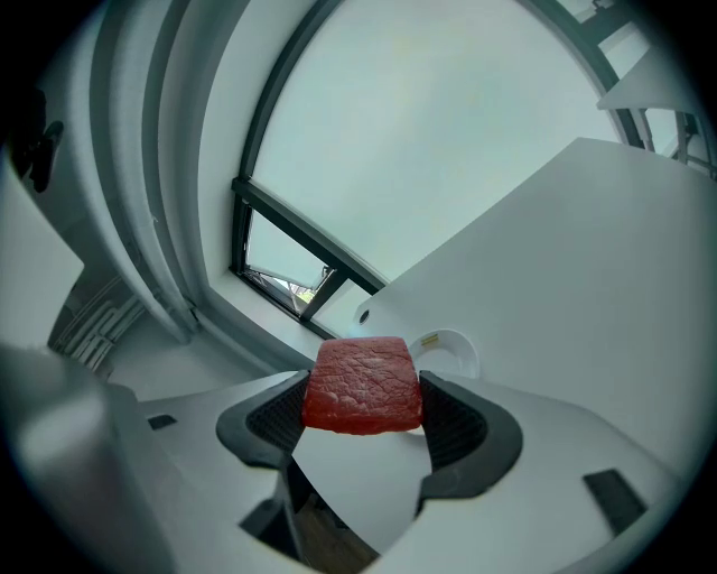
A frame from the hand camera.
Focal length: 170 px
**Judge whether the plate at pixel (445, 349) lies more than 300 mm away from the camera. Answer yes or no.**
no

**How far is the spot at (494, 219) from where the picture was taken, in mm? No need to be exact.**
around 287 mm

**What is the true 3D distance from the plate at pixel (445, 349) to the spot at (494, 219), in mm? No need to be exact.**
around 293 mm

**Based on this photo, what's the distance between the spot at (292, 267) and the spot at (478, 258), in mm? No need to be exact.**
around 1430 mm

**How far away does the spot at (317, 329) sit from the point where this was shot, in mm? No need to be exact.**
around 1619 mm

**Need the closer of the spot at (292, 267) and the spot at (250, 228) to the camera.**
the spot at (250, 228)

